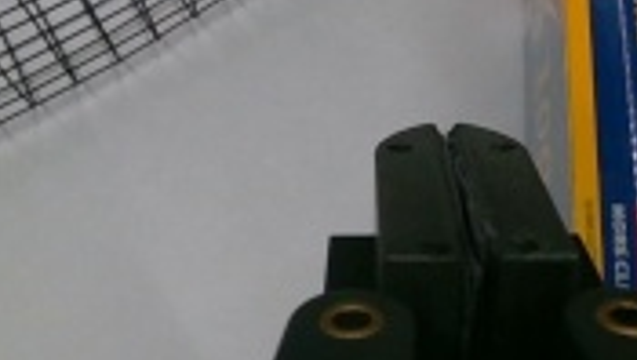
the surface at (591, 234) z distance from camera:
15.2 centimeters
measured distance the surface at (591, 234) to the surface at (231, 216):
10.2 centimeters
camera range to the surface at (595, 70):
16.6 centimeters
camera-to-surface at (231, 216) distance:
21.9 centimeters
